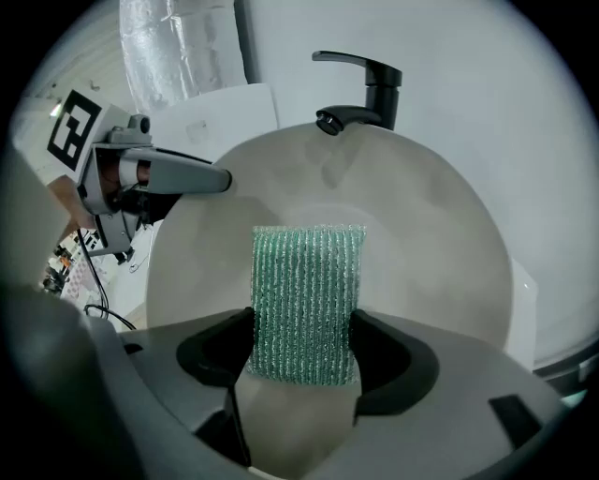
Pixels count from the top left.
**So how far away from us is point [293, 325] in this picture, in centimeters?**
Approx. 7.7 centimeters

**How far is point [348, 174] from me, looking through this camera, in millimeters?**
Approx. 163 millimeters

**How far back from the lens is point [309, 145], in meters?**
Approx. 0.151 meters

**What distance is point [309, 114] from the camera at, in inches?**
Approx. 12.2 inches

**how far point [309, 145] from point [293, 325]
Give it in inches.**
Approx. 7.1 inches

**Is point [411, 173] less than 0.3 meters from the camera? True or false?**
True

